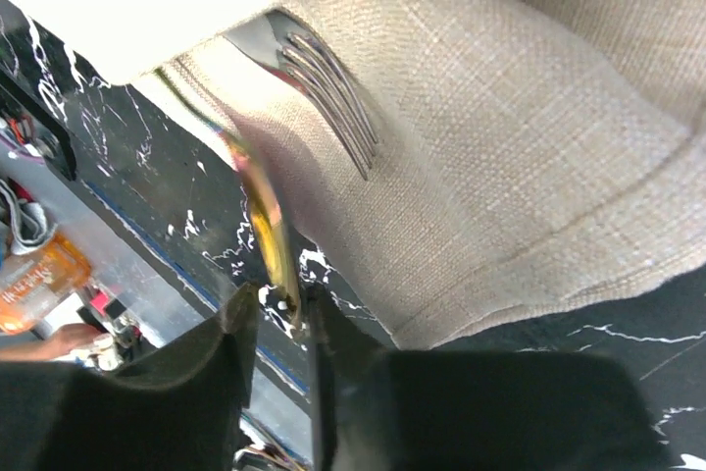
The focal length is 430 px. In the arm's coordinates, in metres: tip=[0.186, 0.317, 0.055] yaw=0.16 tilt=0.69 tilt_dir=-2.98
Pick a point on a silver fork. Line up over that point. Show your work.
Silver fork: at (333, 88)
Going straight down, the gripper lands at: (303, 266)
Error right in the picture ≈ 0.008 m
Error up in the picture ≈ 0.076 m
Picture right, in the arm's axes = (cos(yaw), sin(yaw)) = (cos(0.16), sin(0.16)) = (0.987, 0.159)
Picture up, in the arm's axes = (-sin(yaw), cos(yaw)) = (-0.159, 0.987)
Move = error right × picture right + error up × picture up = 0.008 × (0.987, 0.159) + 0.076 × (-0.159, 0.987) = (-0.004, 0.076) m
Target = tip + move = (0.186, 0.317) + (-0.004, 0.076) = (0.182, 0.393) m
Distance to move = √((-0.004)² + 0.076²) = 0.076 m
Lined up already (within 0.02 m)? 0.076 ≥ 0.02, so no
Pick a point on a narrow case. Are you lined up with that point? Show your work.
Narrow case: at (495, 137)
Going straight down, the gripper lands at: (303, 266)
Error right in the picture ≈ 0.045 m
Error up in the picture ≈ 0.083 m
Picture right, in the arm's axes = (cos(yaw), sin(yaw)) = (cos(0.16), sin(0.16)) = (0.987, 0.159)
Picture up, in the arm's axes = (-sin(yaw), cos(yaw)) = (-0.159, 0.987)
Move = error right × picture right + error up × picture up = 0.045 × (0.987, 0.159) + 0.083 × (-0.159, 0.987) = (0.031, 0.089) m
Target = tip + move = (0.186, 0.317) + (0.031, 0.089) = (0.217, 0.406) m
Distance to move = √(0.031² + 0.089²) = 0.094 m
Lined up (within 0.02 m)? 0.094 ≥ 0.02, so no
